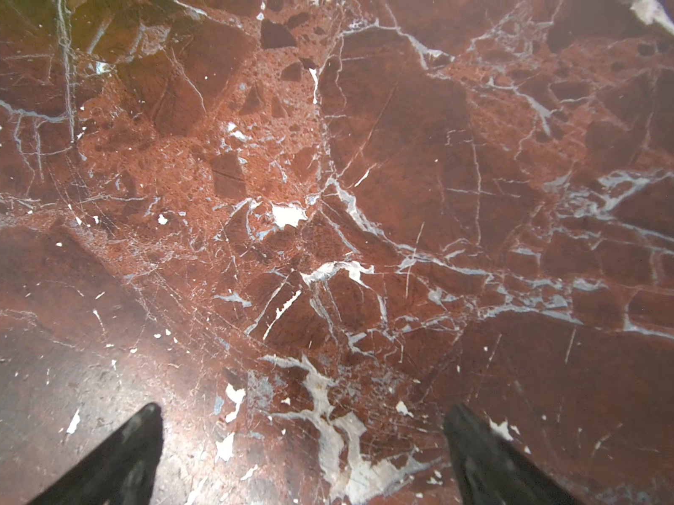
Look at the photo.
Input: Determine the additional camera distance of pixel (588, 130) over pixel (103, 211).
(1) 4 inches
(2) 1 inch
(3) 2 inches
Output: (3) 2 inches
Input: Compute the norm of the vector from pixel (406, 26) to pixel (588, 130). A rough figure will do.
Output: 5 inches.
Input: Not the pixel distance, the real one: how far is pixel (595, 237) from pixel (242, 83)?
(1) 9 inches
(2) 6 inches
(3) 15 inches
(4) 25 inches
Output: (1) 9 inches
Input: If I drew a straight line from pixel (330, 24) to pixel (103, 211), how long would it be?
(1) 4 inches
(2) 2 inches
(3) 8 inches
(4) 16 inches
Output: (3) 8 inches
